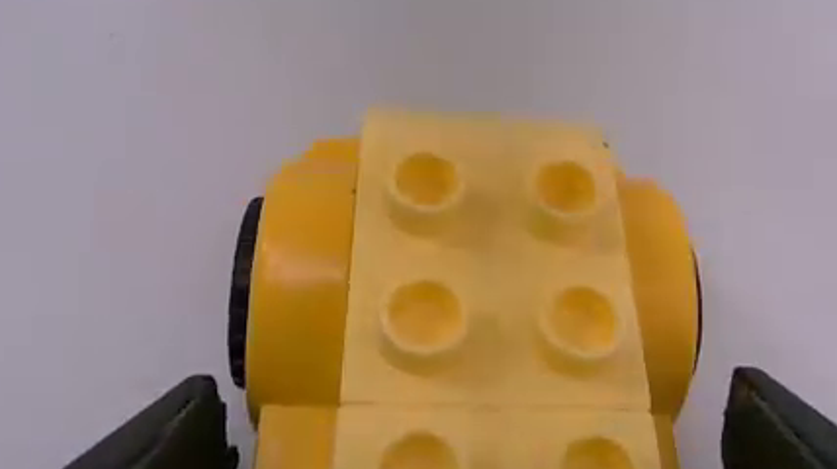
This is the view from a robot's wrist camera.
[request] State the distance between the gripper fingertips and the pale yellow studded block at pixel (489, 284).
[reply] Roughly 1.0 in.
